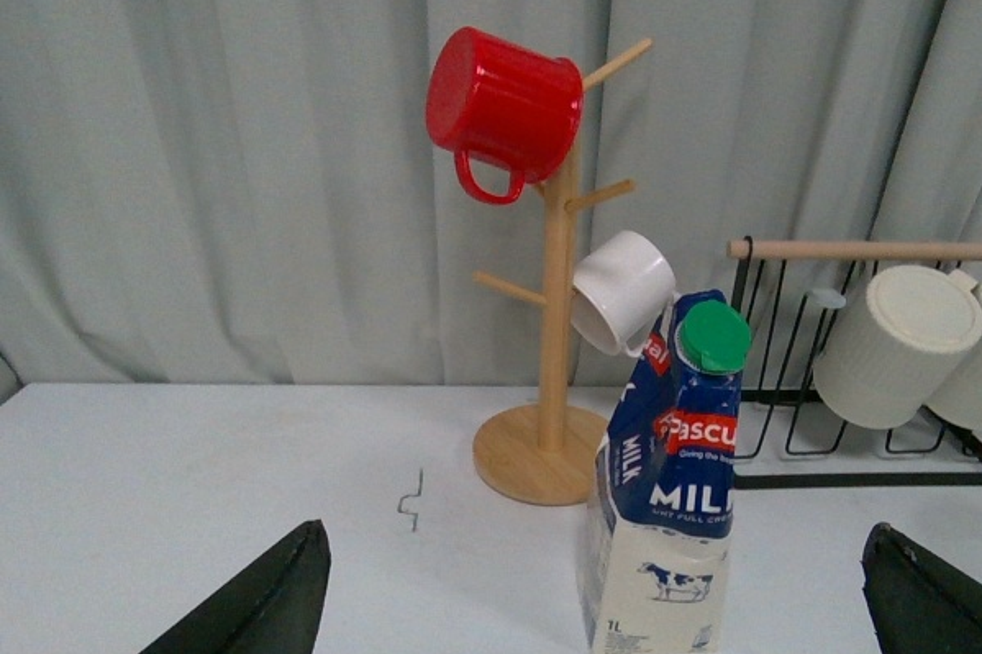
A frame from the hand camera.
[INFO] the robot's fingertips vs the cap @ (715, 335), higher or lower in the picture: lower
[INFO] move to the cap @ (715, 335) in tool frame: right 74 mm, down 51 mm, forward 179 mm
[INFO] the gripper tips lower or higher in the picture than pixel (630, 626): higher
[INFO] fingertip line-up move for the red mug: left 19 mm, up 29 mm
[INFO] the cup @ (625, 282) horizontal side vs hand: right
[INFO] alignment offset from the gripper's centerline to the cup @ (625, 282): right 63 mm, down 96 mm
